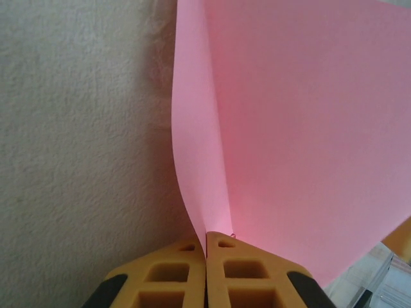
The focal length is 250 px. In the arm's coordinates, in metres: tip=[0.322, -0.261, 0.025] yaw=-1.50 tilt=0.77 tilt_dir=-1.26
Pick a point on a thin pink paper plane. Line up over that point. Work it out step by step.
Thin pink paper plane: pixel (302, 128)
Spot straight below the gripper: (191, 234)
Gap right in the picture ≈ 0.042 m
Gap up in the picture ≈ 0.040 m
Picture right, in the arm's axes = (cos(yaw), sin(yaw)) = (cos(-1.50), sin(-1.50)) = (0.071, -0.997)
Picture up, in the arm's axes = (-sin(yaw), cos(yaw)) = (0.997, 0.071)
Move = gap right × picture right + gap up × picture up = 0.042 × (0.071, -0.997) + 0.040 × (0.997, 0.071) = (0.043, -0.039) m
New position = tip + move = (0.322, -0.261) + (0.043, -0.039) = (0.365, -0.300) m
Length of the move = √(0.043² + (-0.039)²) = 0.058 m
Lined up before moving (within 0.02 m)? 0.058 ≥ 0.02, so no
